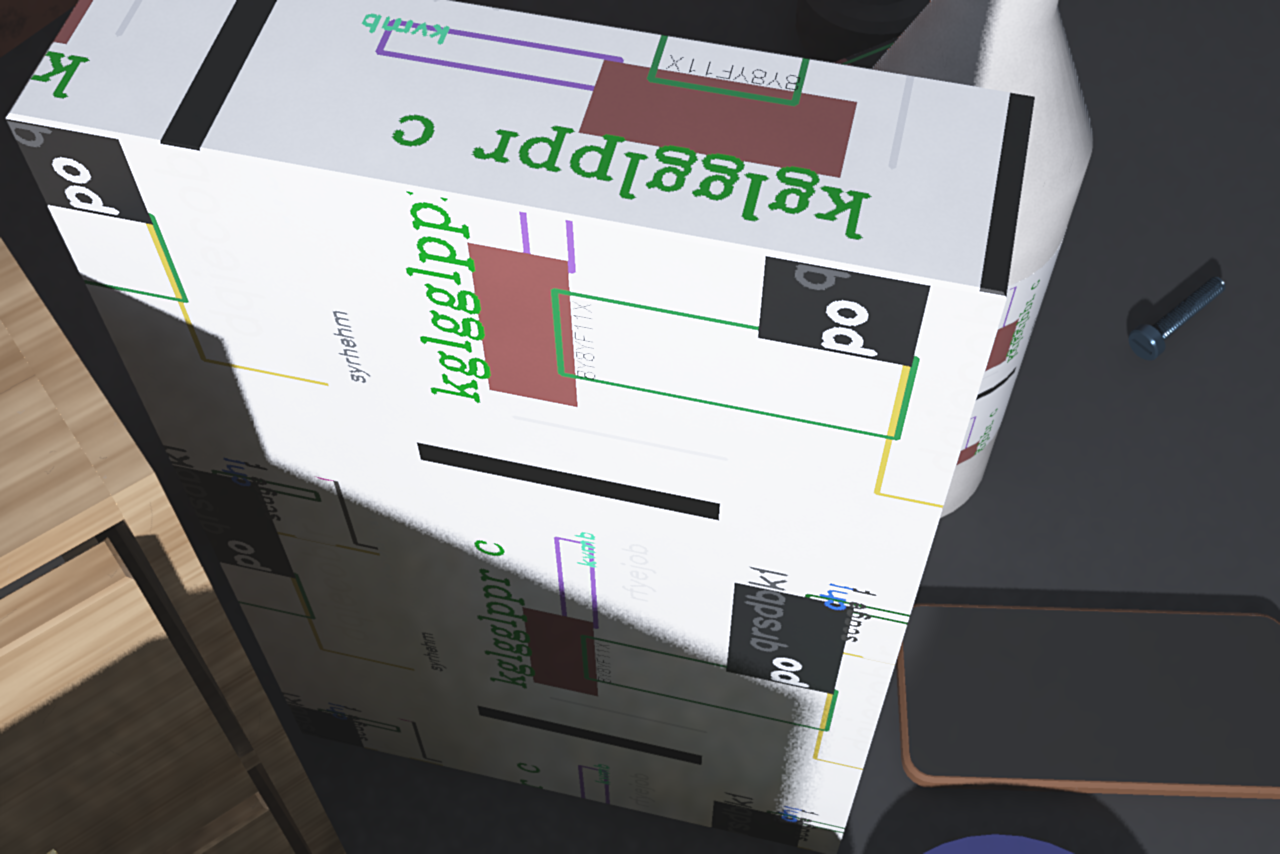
The box at x=545, y=370 sits 35 centimetres from the camera.
From the camera's viewpoint, the closer of point x=904, y=526 and point x=671, y=207 is point x=671, y=207.
The distance from the camera to point x=1041, y=846 exceeds that to point x=208, y=439 by 13 centimetres.
Point x=301, y=18 is at a depth of 33 centimetres.
The direct distance between point x=1041, y=846 and the box at x=545, y=370 works out to 29 centimetres.
From the viewpoint of this photo, point x=966, y=689 is 59 centimetres away.
The direct distance between point x=904, y=526 and point x=301, y=18 works out to 17 centimetres.
